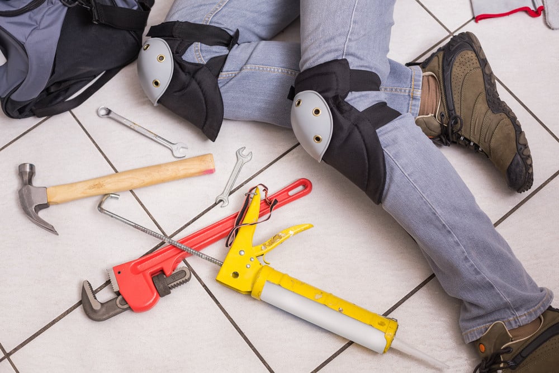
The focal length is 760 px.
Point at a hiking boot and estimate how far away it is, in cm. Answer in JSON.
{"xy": [475, 111], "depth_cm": 125.7}
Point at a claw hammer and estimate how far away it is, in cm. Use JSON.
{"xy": [103, 184], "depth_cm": 127.3}
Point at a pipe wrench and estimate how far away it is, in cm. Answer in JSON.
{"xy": [165, 264], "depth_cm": 123.9}
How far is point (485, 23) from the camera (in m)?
1.378
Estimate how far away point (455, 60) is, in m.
1.278
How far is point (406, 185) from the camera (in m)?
1.134
